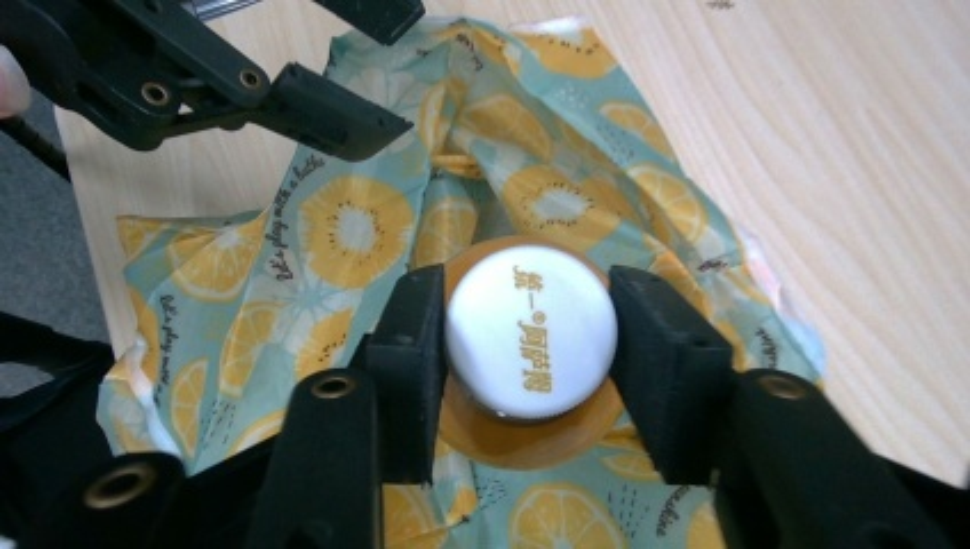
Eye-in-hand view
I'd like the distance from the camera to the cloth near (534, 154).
20.4 cm.
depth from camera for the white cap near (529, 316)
9.0 cm or so.
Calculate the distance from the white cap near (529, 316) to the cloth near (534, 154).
Straight line: 12.8 cm.
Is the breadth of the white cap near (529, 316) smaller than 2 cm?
No
